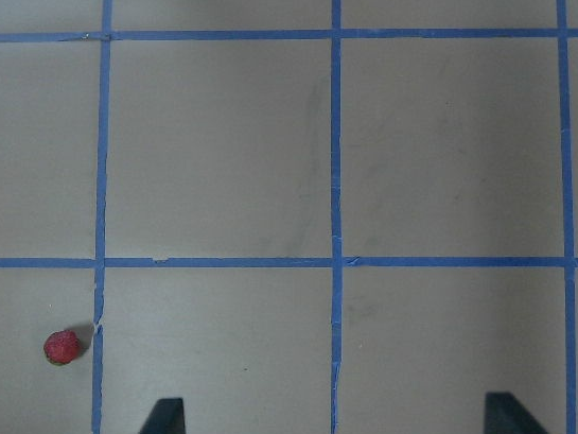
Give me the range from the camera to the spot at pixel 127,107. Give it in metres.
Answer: approx. 0.515 m
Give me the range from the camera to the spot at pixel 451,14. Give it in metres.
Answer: approx. 0.514 m
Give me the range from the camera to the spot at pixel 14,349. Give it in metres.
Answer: approx. 0.499 m
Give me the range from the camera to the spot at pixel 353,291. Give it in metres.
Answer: approx. 0.497 m
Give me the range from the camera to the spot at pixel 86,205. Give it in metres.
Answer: approx. 0.508 m
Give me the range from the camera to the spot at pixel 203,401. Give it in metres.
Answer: approx. 0.492 m
